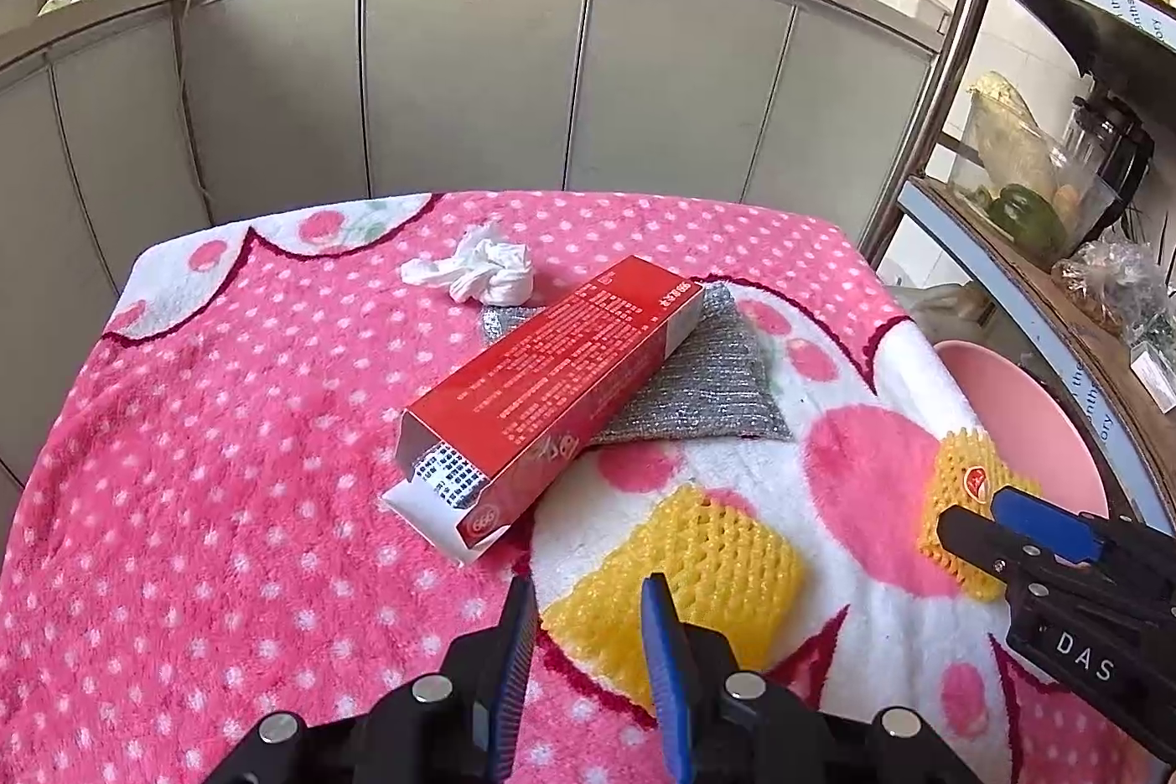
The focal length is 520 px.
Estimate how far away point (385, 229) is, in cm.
26.8
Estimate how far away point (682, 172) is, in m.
0.951
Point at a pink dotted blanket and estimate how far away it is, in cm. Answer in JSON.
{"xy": [206, 564], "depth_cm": 14.6}
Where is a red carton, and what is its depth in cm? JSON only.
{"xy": [480, 447], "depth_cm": 16.1}
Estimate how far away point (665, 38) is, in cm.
70.3
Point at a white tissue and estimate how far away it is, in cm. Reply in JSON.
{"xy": [490, 269], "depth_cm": 22.8}
